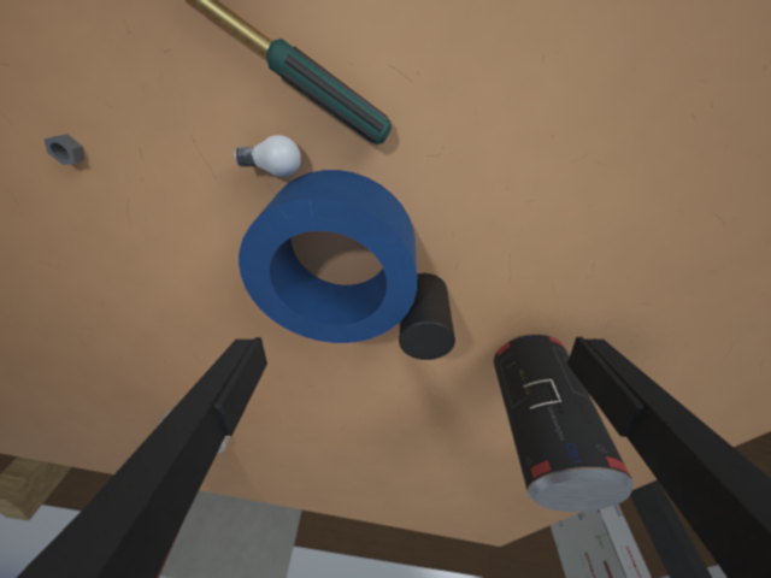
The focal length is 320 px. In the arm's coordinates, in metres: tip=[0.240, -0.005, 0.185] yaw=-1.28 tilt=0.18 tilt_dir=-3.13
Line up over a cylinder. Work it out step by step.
Cylinder: pixel (428, 320)
Where the gripper would land: (412, 198)
Error right in the image ≈ 0.012 m
Error up in the image ≈ -0.061 m
Image right, in the arm's axes = (cos(yaw), sin(yaw)) = (cos(-1.28), sin(-1.28)) = (0.287, -0.958)
Image up, in the arm's axes = (-sin(yaw), cos(yaw)) = (0.958, 0.287)
Move = error right × image right + error up × image up = 0.012 × (0.287, -0.958) + (-0.061) × (0.958, 0.287) = (-0.055, -0.029) m
Goal = tip + move = (0.240, -0.005) + (-0.055, -0.029) = (0.185, -0.034) m
Distance to move = √((-0.055)² + (-0.029)²) = 0.062 m
Lined up to begin with (within 0.02 m)? 0.062 ≥ 0.02, so no
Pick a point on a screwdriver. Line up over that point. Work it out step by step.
Screwdriver: pixel (305, 75)
Where the gripper would land: (412, 198)
Error right in the image ≈ -0.059 m
Error up in the image ≈ 0.073 m
Image right, in the arm's axes = (cos(yaw), sin(yaw)) = (cos(-1.28), sin(-1.28)) = (0.287, -0.958)
Image up, in the arm's axes = (-sin(yaw), cos(yaw)) = (0.958, 0.287)
Move = error right × image right + error up × image up = -0.059 × (0.287, -0.958) + 0.073 × (0.958, 0.287) = (0.053, 0.077) m
Goal = tip + move = (0.240, -0.005) + (0.053, 0.077) = (0.293, 0.072) m
Distance to move = √(0.053² + 0.077²) = 0.093 m
Lined up to begin with (within 0.02 m)? 0.093 ≥ 0.02, so no
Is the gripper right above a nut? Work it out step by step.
Nut: pixel (60, 153)
Where the gripper would land: (412, 198)
Error right in the image ≈ -0.231 m
Error up in the image ≈ 0.030 m
Image right, in the arm's axes = (cos(yaw), sin(yaw)) = (cos(-1.28), sin(-1.28)) = (0.287, -0.958)
Image up, in the arm's axes = (-sin(yaw), cos(yaw)) = (0.958, 0.287)
Move = error right × image right + error up × image up = -0.231 × (0.287, -0.958) + 0.030 × (0.958, 0.287) = (-0.038, 0.230) m
Goal = tip + move = (0.240, -0.005) + (-0.038, 0.230) = (0.202, 0.225) m
Distance to move = √((-0.038)² + 0.230²) = 0.233 m
Lined up (within 0.02 m)? 0.233 ≥ 0.02, so no
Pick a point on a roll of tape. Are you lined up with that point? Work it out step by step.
Roll of tape: pixel (313, 295)
Where the gripper would land: (412, 198)
Error right in the image ≈ -0.074 m
Error up in the image ≈ -0.070 m
Image right, in the arm's axes = (cos(yaw), sin(yaw)) = (cos(-1.28), sin(-1.28)) = (0.287, -0.958)
Image up, in the arm's axes = (-sin(yaw), cos(yaw)) = (0.958, 0.287)
Move = error right × image right + error up × image up = -0.074 × (0.287, -0.958) + (-0.070) × (0.958, 0.287) = (-0.088, 0.051) m
Goal = tip + move = (0.240, -0.005) + (-0.088, 0.051) = (0.152, 0.046) m
Distance to move = √((-0.088)² + 0.051²) = 0.102 m
Lined up (within 0.02 m)? 0.102 ≥ 0.02, so no
